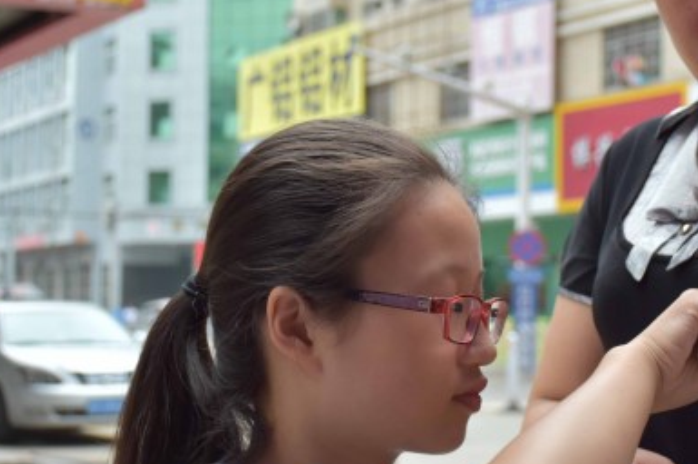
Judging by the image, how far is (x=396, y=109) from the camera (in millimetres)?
30186

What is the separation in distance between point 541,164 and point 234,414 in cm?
2460

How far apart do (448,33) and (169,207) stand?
30.0 meters

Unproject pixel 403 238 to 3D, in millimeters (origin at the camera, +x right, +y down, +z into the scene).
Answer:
(53, 6, 1455)

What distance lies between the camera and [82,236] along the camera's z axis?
2270 inches

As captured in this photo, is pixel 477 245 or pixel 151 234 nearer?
pixel 477 245

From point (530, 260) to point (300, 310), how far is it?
16.6 meters

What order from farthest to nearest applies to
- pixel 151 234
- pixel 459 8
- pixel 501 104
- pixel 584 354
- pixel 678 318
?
1. pixel 151 234
2. pixel 459 8
3. pixel 501 104
4. pixel 584 354
5. pixel 678 318

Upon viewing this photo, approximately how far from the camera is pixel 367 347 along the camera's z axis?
56.5 inches

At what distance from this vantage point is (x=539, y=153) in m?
25.9

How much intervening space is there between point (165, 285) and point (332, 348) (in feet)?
191

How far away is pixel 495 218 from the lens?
28.0m

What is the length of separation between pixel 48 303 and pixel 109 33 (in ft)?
146

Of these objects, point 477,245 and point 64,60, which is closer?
point 477,245

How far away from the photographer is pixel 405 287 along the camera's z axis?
1.43 metres

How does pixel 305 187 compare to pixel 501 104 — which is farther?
pixel 501 104

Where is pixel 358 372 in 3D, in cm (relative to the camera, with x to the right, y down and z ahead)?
(1, 14, 145)

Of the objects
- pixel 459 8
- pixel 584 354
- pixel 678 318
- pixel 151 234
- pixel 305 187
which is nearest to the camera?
pixel 678 318

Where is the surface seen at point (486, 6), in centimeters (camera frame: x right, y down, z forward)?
(247, -405, 2678)

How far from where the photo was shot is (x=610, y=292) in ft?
5.48

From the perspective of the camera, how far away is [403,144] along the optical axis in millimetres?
1583

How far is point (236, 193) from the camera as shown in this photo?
1558 millimetres

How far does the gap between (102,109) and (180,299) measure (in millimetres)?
57061
